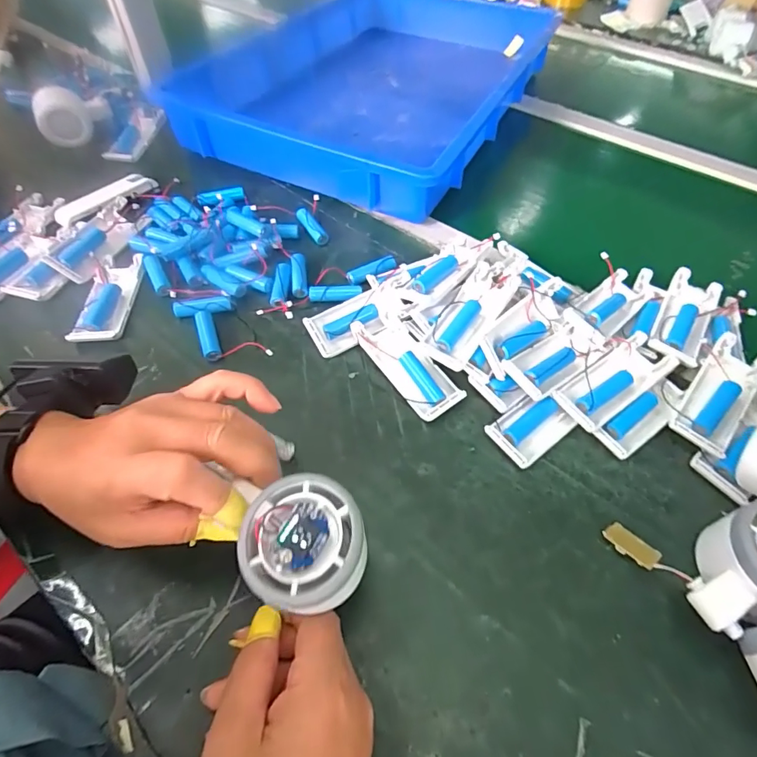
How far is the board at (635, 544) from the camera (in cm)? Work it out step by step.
Edges: (603, 528), (658, 568)
Physical span ≈ 4.4 cm
Apparent span = √((658 − 603)² + (568 − 528)²) = 68 px
Focal length ≈ 450 px
Distance = focal length × physical span ÷ apparent span = 450 × 4.4 ÷ 68 = 29.1 cm
